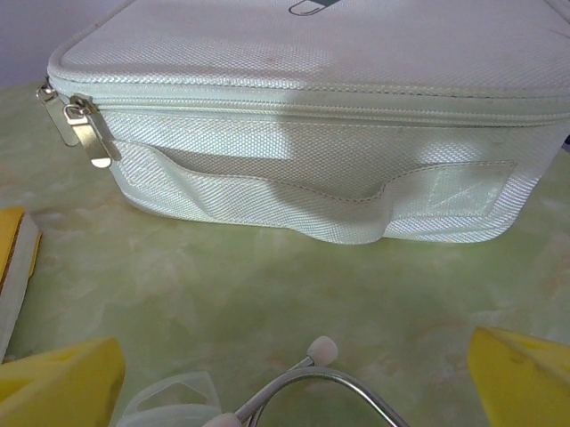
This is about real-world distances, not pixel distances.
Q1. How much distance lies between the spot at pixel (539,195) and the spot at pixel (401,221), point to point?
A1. 108 millimetres

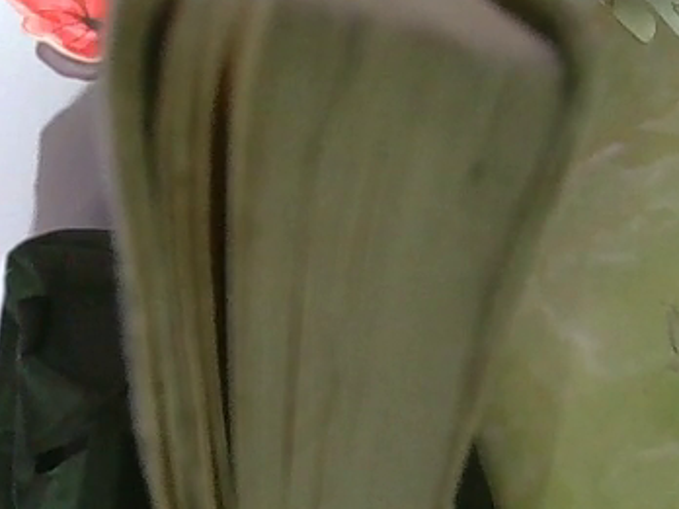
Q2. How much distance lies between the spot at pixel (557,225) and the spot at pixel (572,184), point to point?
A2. 19 millimetres

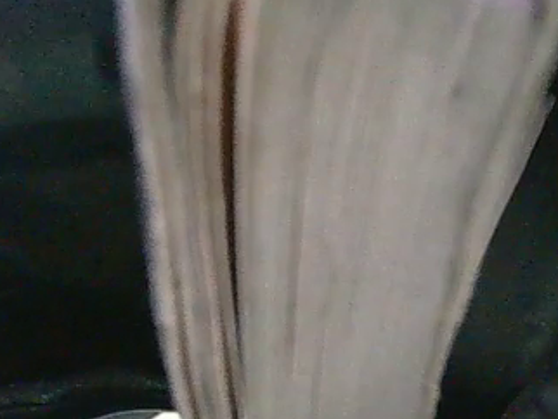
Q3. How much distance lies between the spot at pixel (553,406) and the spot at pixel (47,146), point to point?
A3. 190 millimetres

